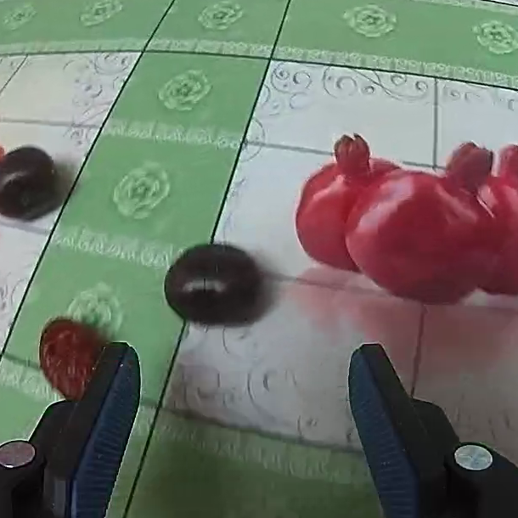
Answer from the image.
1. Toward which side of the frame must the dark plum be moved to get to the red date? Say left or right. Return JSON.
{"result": "left"}
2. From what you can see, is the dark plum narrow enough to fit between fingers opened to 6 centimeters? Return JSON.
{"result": true}
